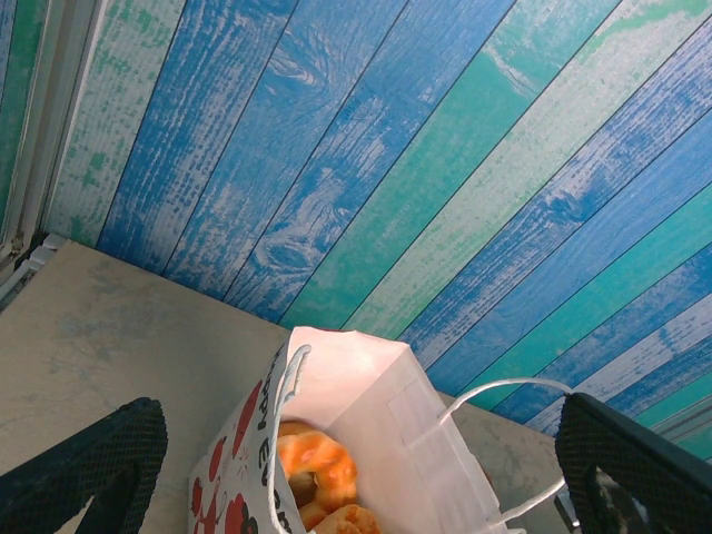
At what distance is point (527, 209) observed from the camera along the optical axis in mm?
606

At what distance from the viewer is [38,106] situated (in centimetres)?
45.2

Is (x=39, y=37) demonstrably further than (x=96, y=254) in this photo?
No

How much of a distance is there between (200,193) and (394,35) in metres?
0.306

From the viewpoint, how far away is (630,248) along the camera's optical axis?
25.60 inches

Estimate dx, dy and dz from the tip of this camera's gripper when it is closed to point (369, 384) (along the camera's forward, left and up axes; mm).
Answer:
(307, -10, -75)

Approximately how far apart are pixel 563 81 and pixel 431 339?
43.6 cm

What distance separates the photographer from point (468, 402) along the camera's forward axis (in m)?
0.855

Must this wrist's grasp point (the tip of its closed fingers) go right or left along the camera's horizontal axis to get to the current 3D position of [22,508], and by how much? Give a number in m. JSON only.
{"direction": "left", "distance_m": 0.045}

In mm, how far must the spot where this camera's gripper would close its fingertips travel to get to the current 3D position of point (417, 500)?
288

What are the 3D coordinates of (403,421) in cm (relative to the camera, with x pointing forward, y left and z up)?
(36.2, -3.8, -12.8)

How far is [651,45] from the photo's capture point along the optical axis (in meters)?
0.483

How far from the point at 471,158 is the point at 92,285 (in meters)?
0.508

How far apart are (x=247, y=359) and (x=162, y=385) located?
123 mm

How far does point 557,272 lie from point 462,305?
0.155 m

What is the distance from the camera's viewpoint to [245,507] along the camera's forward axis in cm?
26.9

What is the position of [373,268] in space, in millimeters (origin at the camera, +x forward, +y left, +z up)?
(655, -23, -2)

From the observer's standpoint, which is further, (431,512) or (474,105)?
(474,105)

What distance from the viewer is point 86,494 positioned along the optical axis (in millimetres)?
70

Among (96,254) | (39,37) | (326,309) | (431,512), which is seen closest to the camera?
(431,512)

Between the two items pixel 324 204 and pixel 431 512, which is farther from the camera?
pixel 324 204

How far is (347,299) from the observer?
0.688m

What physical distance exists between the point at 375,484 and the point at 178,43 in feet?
1.584

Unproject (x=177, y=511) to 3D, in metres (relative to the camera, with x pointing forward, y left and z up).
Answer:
(0.426, 0.179, -0.241)

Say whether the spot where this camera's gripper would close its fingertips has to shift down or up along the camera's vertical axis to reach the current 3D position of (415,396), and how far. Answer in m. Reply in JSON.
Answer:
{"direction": "down", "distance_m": 0.073}

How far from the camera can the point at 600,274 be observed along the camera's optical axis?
67.8 centimetres

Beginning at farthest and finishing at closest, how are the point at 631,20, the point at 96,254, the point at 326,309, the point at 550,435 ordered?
1. the point at 550,435
2. the point at 326,309
3. the point at 96,254
4. the point at 631,20
